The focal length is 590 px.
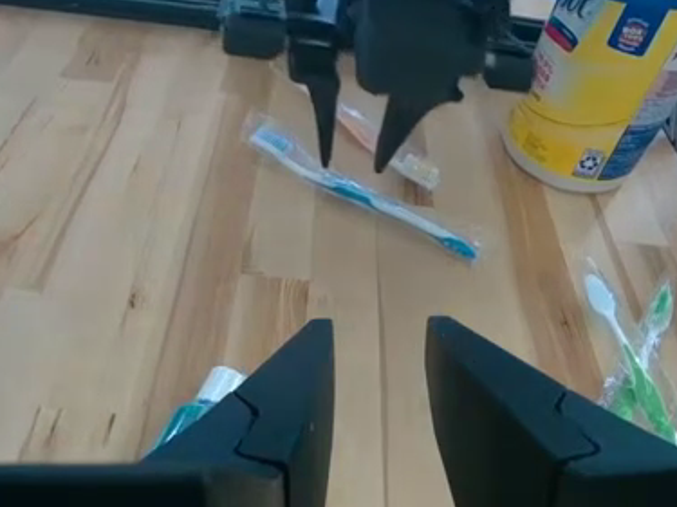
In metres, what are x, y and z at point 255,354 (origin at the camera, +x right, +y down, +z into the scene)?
(-0.047, 0.057, 0.331)

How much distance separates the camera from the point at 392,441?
308 millimetres

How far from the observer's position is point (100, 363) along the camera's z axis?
12.37 inches

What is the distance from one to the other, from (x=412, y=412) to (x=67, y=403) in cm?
17.9

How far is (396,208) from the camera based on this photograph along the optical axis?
0.412 metres

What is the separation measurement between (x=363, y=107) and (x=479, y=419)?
1.468 feet

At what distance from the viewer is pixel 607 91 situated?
1.293ft

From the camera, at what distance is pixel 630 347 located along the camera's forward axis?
358mm

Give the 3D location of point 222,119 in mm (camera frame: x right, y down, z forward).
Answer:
(-93, -107, 465)

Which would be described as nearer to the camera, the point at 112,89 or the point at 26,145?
the point at 26,145

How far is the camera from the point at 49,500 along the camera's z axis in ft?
0.116

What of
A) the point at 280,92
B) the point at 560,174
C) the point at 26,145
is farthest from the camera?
the point at 280,92

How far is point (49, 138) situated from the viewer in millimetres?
425

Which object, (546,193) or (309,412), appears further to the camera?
(546,193)

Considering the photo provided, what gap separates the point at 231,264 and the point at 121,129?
159 mm

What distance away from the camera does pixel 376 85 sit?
285 millimetres

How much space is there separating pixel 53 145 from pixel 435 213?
11.20 inches

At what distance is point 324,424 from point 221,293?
28.0 cm

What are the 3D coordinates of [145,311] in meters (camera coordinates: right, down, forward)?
(-0.112, 0.033, 0.339)

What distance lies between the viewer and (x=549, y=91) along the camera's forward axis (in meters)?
0.423

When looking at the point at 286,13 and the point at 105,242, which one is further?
the point at 105,242

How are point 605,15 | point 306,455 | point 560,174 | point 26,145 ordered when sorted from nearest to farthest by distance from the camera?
1. point 306,455
2. point 605,15
3. point 26,145
4. point 560,174

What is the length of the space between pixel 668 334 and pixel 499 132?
21.4cm
